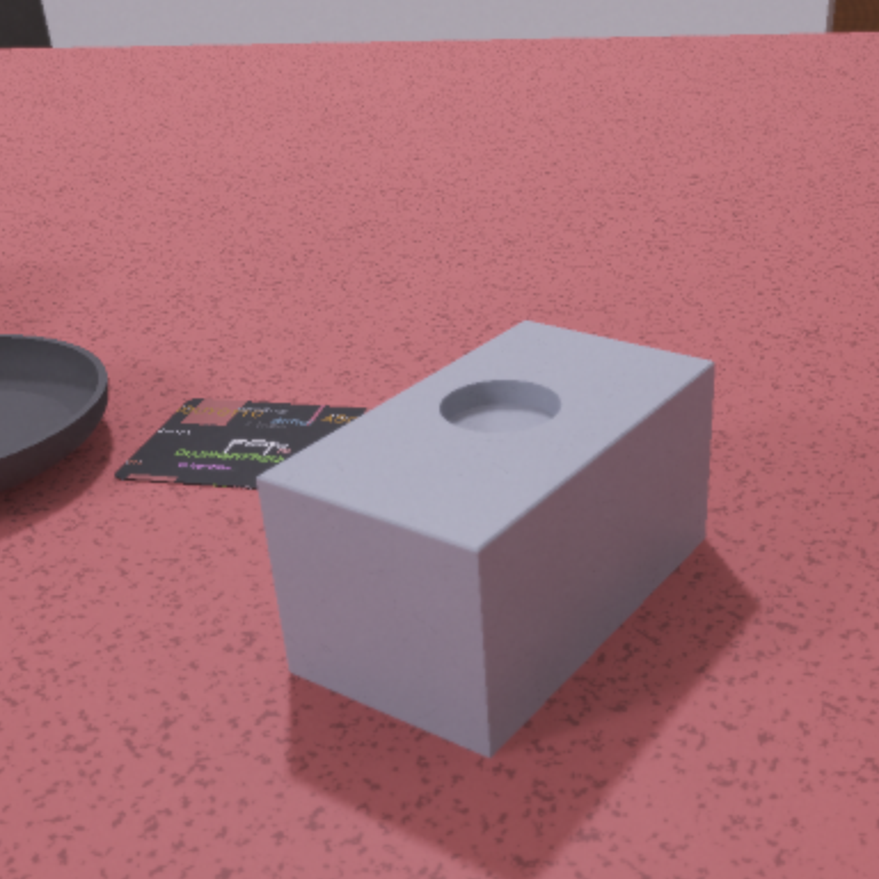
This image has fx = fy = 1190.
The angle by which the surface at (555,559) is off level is 90°.
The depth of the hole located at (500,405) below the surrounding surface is 0.6 centimetres.
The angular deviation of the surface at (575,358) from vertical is 90°.
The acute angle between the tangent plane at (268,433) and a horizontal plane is 0°.
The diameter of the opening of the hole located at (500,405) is 2.7 centimetres.
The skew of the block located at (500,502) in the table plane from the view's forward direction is 39°.
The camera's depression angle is 27°.
